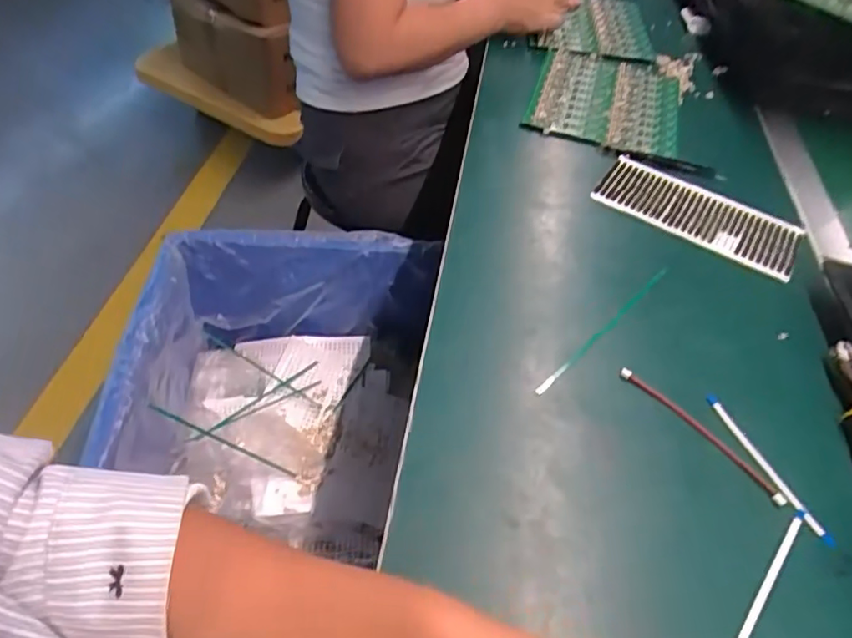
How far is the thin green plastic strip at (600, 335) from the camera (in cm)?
48.2
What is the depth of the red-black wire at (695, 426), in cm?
42.0
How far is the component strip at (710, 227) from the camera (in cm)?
59.2
